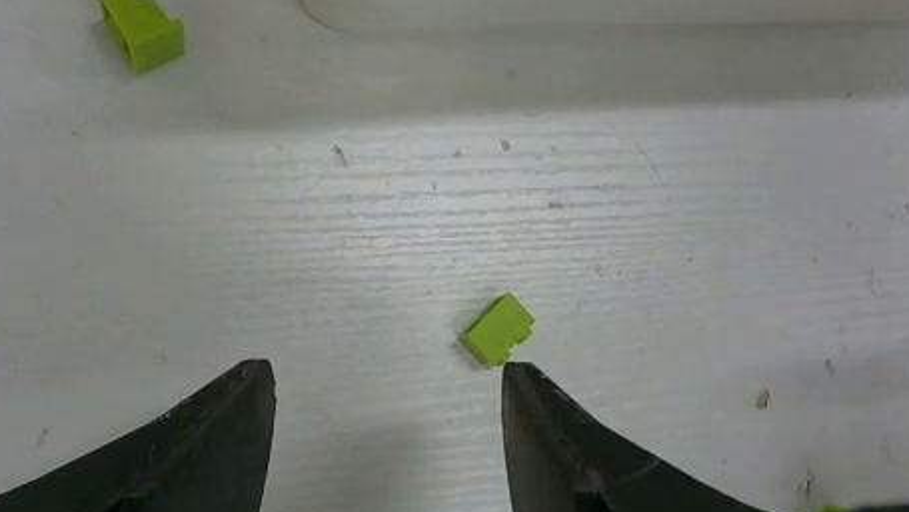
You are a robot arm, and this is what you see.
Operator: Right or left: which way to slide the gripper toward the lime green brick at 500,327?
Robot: right
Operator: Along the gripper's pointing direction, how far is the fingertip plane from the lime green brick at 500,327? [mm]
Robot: 31 millimetres
